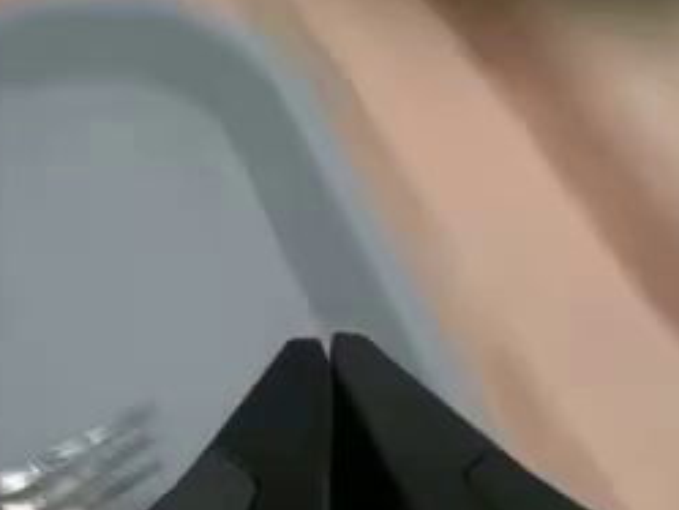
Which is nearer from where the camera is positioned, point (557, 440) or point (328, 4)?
point (557, 440)

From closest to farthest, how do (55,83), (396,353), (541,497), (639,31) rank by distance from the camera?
1. (541,497)
2. (396,353)
3. (55,83)
4. (639,31)

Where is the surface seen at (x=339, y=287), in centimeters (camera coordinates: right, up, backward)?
(-0.1, -0.9, -25.9)

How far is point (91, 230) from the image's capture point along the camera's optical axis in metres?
0.26

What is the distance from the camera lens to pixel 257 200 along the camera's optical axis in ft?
0.91

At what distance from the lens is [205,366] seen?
243 mm

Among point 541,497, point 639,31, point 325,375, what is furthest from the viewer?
point 639,31

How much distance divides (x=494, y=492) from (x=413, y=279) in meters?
0.20

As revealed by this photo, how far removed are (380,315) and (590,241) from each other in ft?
0.26

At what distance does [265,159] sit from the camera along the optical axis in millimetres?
284

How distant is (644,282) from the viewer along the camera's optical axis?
0.928ft

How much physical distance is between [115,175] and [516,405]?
0.453 feet

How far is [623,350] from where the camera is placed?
0.27 m

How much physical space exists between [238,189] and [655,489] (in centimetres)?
14.5

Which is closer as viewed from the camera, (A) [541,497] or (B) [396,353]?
(A) [541,497]

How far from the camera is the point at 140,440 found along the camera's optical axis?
0.23 metres

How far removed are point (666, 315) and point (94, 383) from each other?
16.9 cm

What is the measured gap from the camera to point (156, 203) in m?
0.27

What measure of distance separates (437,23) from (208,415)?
18.3 cm

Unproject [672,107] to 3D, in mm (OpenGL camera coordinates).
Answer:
(117, 53, -330)

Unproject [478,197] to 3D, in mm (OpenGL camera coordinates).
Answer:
(44, 19, -294)

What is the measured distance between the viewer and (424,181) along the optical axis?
0.966ft
